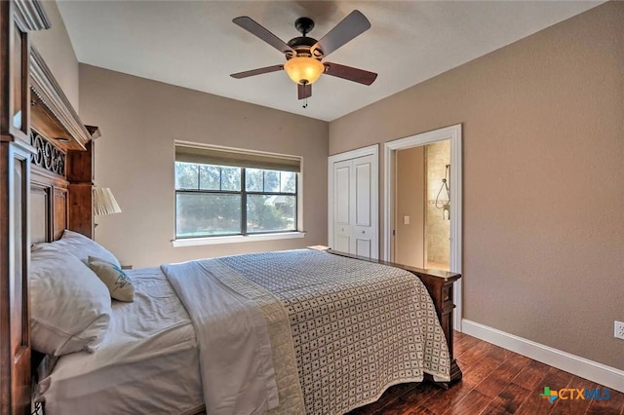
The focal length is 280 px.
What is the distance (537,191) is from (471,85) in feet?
3.92

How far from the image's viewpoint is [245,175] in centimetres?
409

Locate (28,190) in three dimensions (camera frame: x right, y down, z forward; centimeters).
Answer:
(-87, -5, 88)

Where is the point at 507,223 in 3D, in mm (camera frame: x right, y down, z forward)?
(1745, 144, 2537)

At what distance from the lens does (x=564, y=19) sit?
217 centimetres

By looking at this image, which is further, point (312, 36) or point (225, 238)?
point (225, 238)

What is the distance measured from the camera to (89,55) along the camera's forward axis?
2.72 metres

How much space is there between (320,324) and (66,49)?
9.81 ft

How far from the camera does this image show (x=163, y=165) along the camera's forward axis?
11.1 feet

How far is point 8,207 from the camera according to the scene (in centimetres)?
73

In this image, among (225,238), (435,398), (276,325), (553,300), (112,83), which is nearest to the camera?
(276,325)

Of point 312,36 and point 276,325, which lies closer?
point 276,325

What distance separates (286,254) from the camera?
8.99 feet

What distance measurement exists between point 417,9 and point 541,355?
2853 mm

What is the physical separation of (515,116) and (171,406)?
311 cm

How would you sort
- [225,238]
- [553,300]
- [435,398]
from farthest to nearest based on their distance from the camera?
[225,238], [553,300], [435,398]

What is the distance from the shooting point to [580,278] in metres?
2.12

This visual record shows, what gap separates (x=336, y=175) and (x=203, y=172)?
6.71ft

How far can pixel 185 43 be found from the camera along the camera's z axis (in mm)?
2510

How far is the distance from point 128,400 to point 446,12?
2898mm

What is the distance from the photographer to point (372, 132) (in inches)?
156

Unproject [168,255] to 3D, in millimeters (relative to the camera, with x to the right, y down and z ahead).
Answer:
(-1734, 582, 3428)

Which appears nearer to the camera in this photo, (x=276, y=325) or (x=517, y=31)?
(x=276, y=325)
